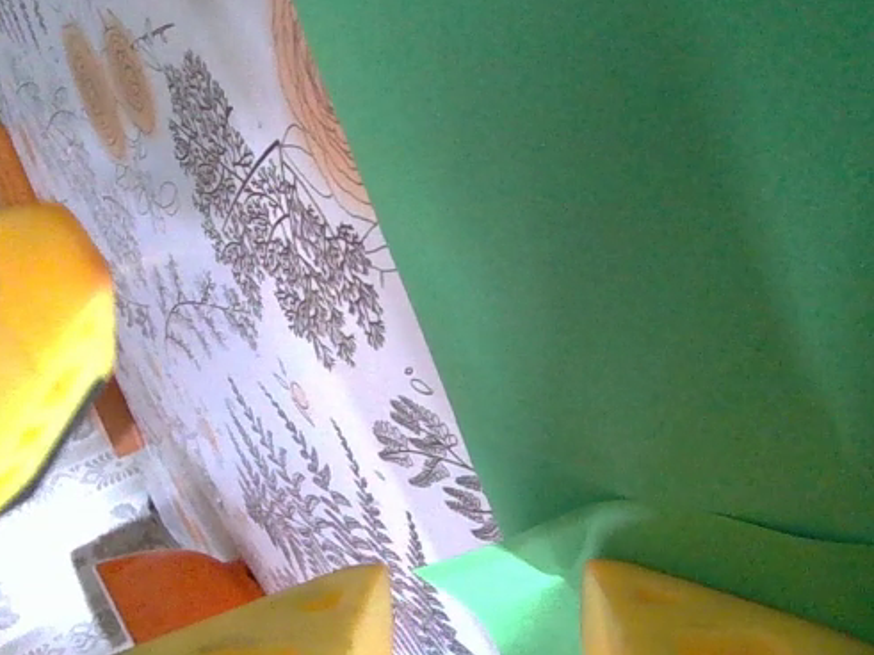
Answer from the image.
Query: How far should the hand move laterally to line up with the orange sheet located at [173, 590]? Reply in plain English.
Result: The lateral move that lines the hand up with the orange sheet located at [173, 590] is 0.135 meters to the left.
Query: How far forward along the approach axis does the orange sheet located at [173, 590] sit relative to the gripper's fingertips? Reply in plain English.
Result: For the fingertips to be even with the orange sheet located at [173, 590], the arm must advance 0.159 meters.
